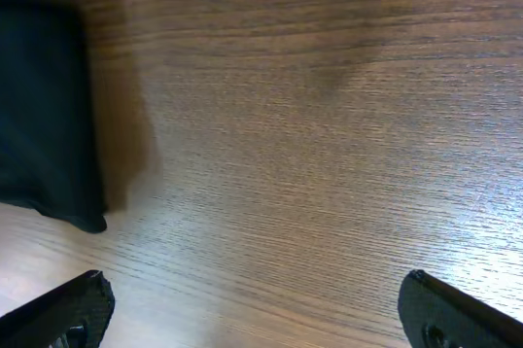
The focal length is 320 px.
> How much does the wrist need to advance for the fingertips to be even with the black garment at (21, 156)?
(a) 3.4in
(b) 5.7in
b
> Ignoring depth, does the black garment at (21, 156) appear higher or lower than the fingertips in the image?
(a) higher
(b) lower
a
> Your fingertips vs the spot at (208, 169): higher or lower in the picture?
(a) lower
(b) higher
a
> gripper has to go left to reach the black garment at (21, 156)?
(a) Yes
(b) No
a
